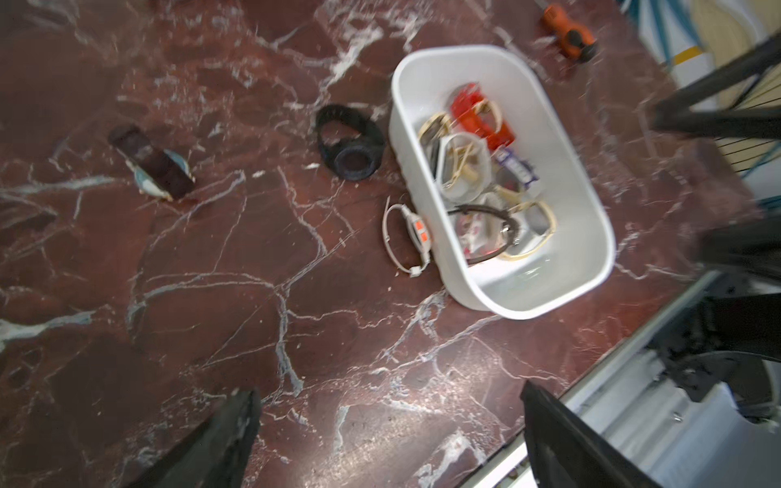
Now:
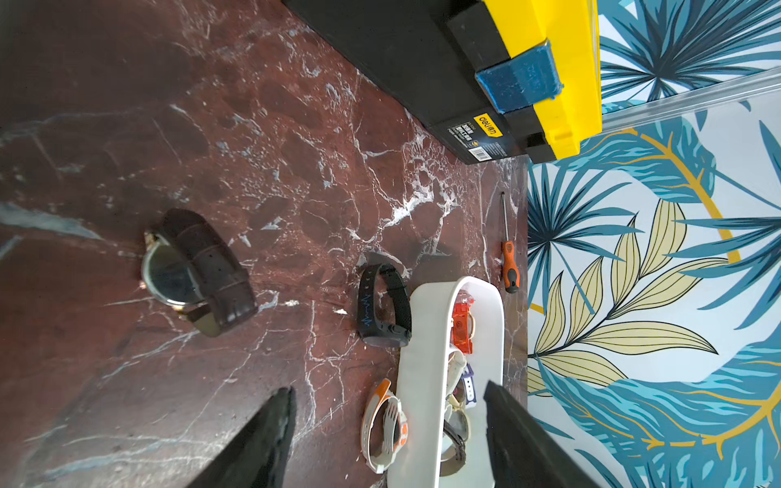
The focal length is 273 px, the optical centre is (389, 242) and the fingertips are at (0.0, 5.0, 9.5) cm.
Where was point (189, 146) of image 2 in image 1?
[137, 112]
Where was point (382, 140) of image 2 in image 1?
[288, 23]
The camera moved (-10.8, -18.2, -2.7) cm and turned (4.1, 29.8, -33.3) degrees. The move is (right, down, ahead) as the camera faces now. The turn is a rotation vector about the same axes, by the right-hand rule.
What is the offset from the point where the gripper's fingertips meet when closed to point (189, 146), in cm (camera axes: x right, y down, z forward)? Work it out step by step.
Same point in image 1: (137, 112)
Lens distortion: small
Without the rotation = (137, 112) rotated by (-4.1, -29.8, 33.3) degrees = (-56, -240)
Shift in y = -240 − 146 = -386 px
Pixels from centre = -240 − 242 = -482 px
Depth = (focal length × move down − pixels from centre × move ahead) / shift = (273 × (-18.2) − (-482) × (-2.7)) / (-386) = (-4968.6 − 1301.4) / (-386) = -6270 / (-386) = 16.2 cm
Right of the camera ≈ -11.9 cm
Down from the camera ≈ -5.4 cm
Offset = (right, down, depth) − fingertips = (-11.9, -5.4, 16.2) − (0.0, 5.0, 9.5) = (-11.9, -10.4, 6.7) cm
Would closing now pinch that exact spot? no
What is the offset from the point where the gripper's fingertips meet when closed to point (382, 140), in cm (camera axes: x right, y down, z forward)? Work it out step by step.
Same point in image 1: (288, 23)
Lens distortion: small
Without the rotation = (288, 23) rotated by (-4.1, -29.8, 33.3) degrees = (281, -56)
Shift in y = -56 − 140 = -196 px
Pixels from centre = -56 − 242 = -298 px
Depth = (focal length × move down − pixels from centre × move ahead) / shift = (273 × (-18.2) − (-298) × (-2.7)) / (-196) = (-4968.6 − 804.6) / (-196) = -5773.2 / (-196) = 29.5 cm
Right of the camera ≈ -0.8 cm
Down from the camera ≈ -10.4 cm
Offset = (right, down, depth) − fingertips = (-0.8, -10.4, 29.5) − (0.0, 5.0, 9.5) = (-0.8, -15.4, 20.0) cm
Would closing now pinch that exact spot? no
